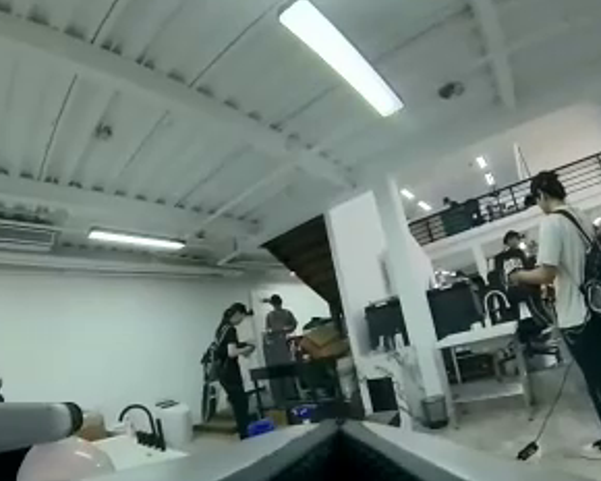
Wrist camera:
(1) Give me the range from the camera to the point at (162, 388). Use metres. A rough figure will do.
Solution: approximately 5.0 m
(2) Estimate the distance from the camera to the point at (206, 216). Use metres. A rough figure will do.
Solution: approximately 4.8 m
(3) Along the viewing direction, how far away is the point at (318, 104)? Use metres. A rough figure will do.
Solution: approximately 3.0 m
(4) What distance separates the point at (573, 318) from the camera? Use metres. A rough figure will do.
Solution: approximately 1.5 m
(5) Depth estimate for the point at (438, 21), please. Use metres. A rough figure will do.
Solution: approximately 2.2 m
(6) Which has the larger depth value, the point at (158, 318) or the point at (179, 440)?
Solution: the point at (158, 318)
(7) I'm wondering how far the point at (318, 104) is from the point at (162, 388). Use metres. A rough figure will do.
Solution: approximately 5.1 m
